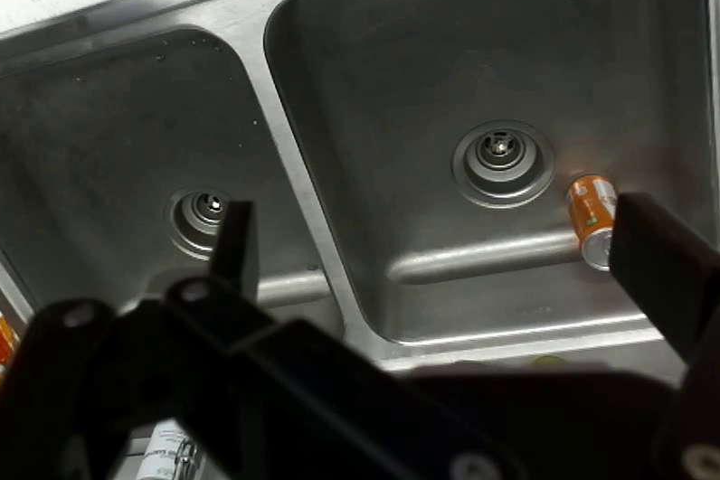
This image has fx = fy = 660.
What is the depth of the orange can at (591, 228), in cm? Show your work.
Physical span ~ 9.9 cm
Opposite edges: (591, 174), (591, 266)
Span in the image = 266 - 174 = 92 px
Distance = focal length * physical span / span in the image = 660 * 9.9 / 92 = 71.0 cm
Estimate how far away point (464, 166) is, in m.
0.742
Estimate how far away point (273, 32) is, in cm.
59.1
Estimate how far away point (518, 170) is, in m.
0.737
